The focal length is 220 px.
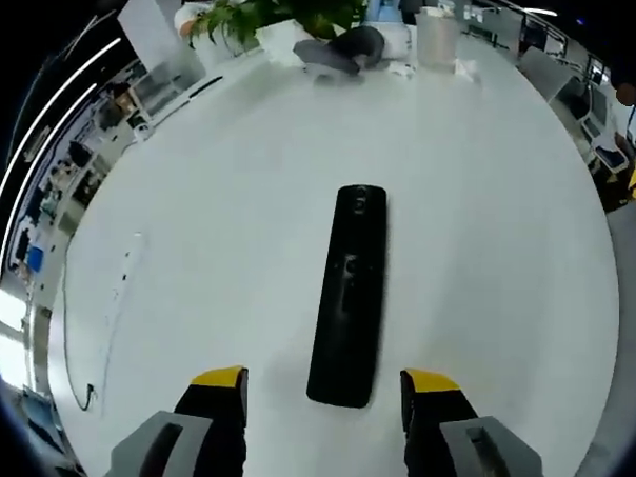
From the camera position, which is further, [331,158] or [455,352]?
[331,158]

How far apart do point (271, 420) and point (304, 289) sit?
9.8cm

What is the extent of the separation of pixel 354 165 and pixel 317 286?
0.375 ft

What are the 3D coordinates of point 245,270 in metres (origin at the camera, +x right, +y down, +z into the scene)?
(-0.057, 0.024, 0.168)

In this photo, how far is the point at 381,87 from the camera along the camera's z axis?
0.869ft

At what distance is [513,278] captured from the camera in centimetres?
11.7

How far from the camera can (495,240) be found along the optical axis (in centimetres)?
13.4

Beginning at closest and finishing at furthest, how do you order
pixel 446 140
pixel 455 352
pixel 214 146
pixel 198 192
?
pixel 455 352 → pixel 446 140 → pixel 198 192 → pixel 214 146

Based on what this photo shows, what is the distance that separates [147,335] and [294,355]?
0.161 m

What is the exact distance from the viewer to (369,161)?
19.4 centimetres

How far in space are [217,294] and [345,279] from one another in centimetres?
10.5

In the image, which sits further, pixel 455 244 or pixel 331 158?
pixel 331 158

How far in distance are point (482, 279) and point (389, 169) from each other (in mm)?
121

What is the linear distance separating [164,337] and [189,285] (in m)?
0.057

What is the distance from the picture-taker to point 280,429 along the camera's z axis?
10.6 centimetres

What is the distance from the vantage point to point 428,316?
123 mm

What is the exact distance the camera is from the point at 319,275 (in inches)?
6.02

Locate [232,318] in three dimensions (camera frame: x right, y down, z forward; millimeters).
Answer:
(-65, 59, 151)

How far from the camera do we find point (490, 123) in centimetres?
19.7

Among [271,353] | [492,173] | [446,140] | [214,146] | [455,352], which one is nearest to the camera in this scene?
[455,352]

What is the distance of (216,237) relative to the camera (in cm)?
19.1

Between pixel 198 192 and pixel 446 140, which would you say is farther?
pixel 198 192

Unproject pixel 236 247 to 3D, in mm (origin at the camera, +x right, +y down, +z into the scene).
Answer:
(-69, 7, 180)
